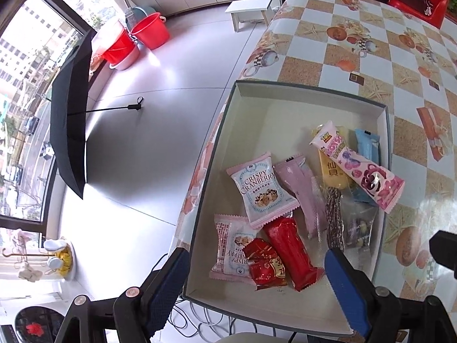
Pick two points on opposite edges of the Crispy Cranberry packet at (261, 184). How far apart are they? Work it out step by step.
Physical size ≈ 7.5 cm
Opposite edges: (251, 161), (276, 218)
Size in the image = sqrt((276 - 251)^2 + (218 - 161)^2) = 62 px
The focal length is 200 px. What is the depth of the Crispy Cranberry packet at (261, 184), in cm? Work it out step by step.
Depth = focal length * physical size / size in the image = 200 * 7.5 / 62 = 24.2 cm
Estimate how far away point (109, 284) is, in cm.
93.3
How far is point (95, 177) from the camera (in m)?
1.08
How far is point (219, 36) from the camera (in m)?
1.07
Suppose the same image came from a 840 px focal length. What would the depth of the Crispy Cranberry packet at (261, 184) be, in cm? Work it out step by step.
Depth = focal length * physical size / size in the image = 840 * 7.5 / 62 = 101.6 cm
